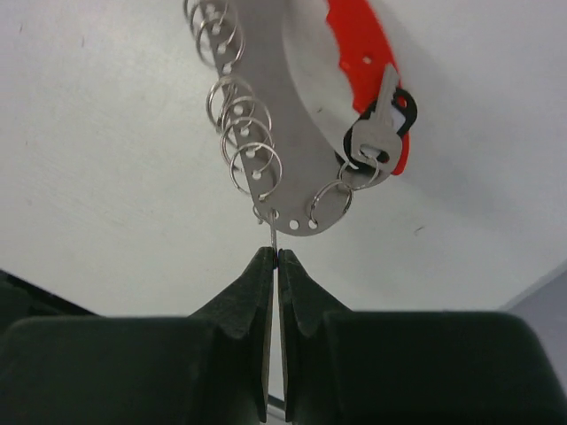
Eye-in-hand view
**How far away from the viewer does the point at (212, 400) sit in m? A rough figure will do.**
0.04 m

**Is it the case that the point at (348, 72) lies farther from the camera than the point at (108, 155)?
A) Yes
B) No**
B

**I'd like the distance from the camera to the point at (294, 302).
A) 0.24 m
B) 0.14 m
C) 0.41 m
D) 0.09 m**
D

**depth from camera for the point at (167, 62)
A) 1.96 m
B) 0.21 m
C) 0.93 m
D) 0.44 m**
B

**How far away from the viewer does the point at (48, 193) sit?
A) 0.45 m
B) 0.16 m
C) 0.10 m
D) 0.27 m**
D

**Distance from the point at (28, 235) to the point at (108, 155)?
A) 0.06 m
B) 0.12 m**
B

**How far is the point at (28, 235) from me, looking through this camera?
A) 0.30 m
B) 0.03 m
C) 0.15 m
D) 0.07 m**
A

